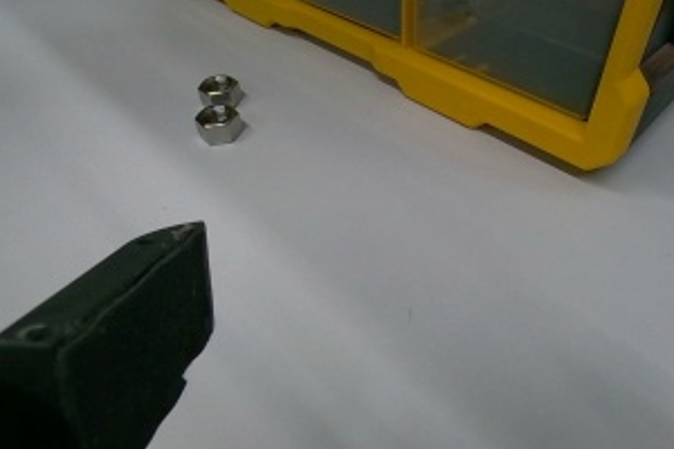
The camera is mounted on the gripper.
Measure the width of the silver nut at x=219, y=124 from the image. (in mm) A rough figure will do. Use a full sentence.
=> A grasp on the silver nut at x=219, y=124 requires a jaw opening of about 24 mm.
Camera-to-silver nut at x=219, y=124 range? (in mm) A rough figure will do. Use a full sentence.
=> Measured from the camera, the silver nut at x=219, y=124 is 254 mm away.
